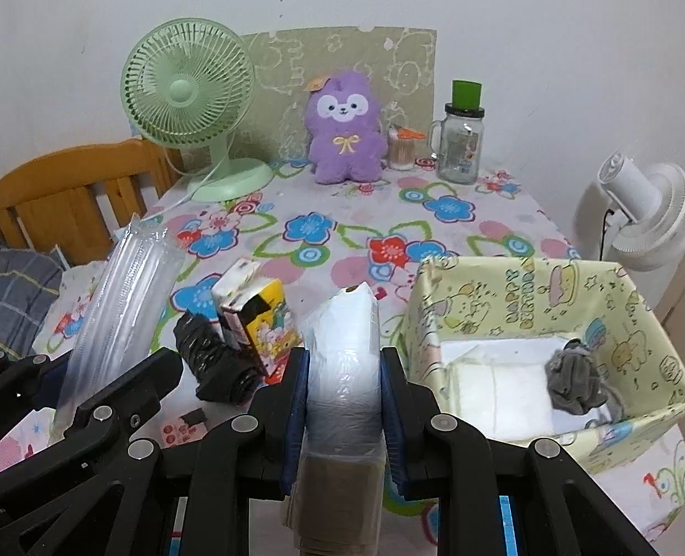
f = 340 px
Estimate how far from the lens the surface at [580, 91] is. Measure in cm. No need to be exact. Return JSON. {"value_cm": 56}
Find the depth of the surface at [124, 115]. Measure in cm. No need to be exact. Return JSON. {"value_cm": 61}
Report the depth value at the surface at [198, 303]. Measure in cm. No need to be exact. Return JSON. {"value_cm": 36}
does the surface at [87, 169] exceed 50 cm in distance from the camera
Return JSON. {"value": true}
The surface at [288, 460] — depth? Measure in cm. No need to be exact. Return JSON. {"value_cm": 7}
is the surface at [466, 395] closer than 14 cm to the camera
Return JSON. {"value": false}
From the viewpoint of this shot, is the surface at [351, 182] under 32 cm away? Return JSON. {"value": false}
